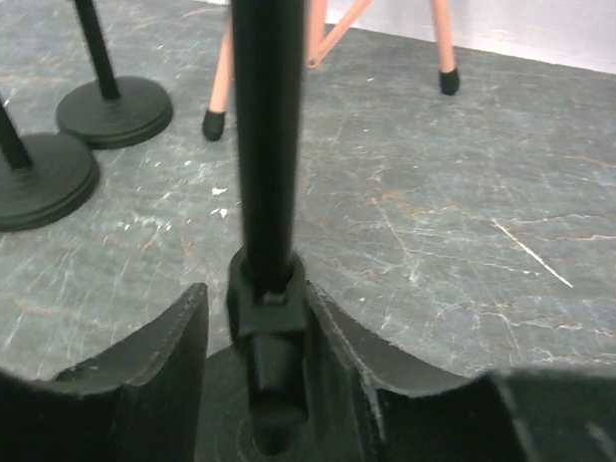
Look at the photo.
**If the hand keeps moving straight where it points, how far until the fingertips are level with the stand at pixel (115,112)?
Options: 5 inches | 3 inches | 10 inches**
10 inches

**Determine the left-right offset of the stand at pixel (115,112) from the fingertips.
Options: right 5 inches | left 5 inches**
left 5 inches

